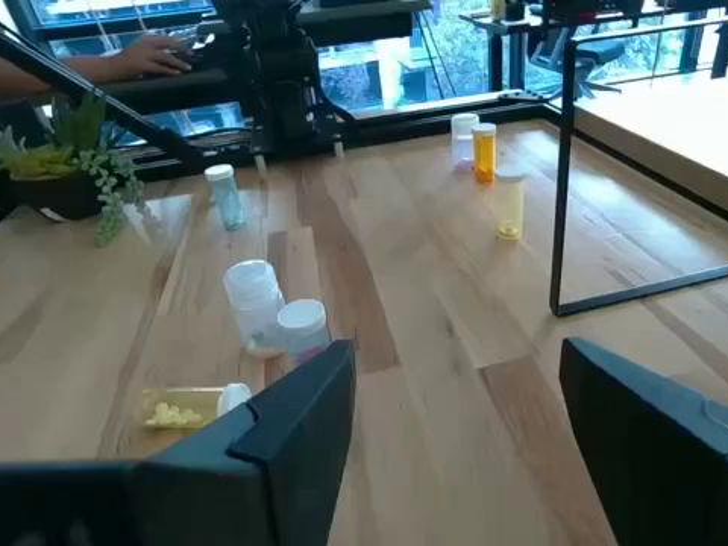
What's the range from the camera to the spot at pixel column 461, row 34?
Close to 310.9 cm.

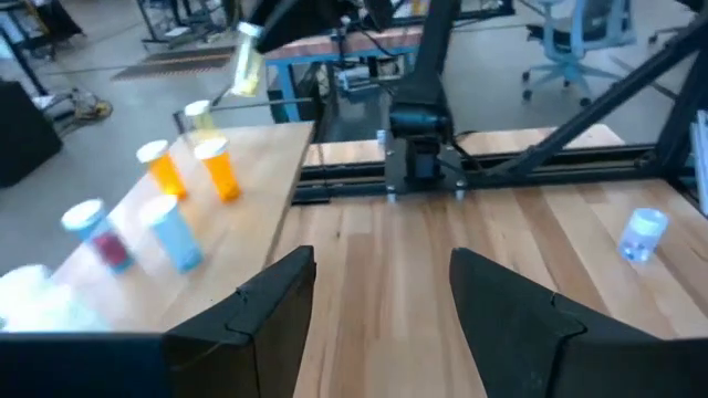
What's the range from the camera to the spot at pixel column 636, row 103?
Close to 248.3 cm.

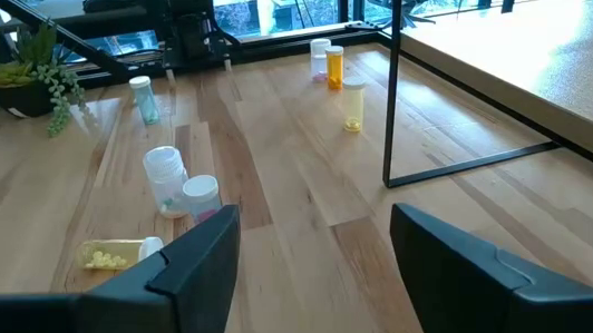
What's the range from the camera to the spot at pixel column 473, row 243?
Close to 8.0 cm.

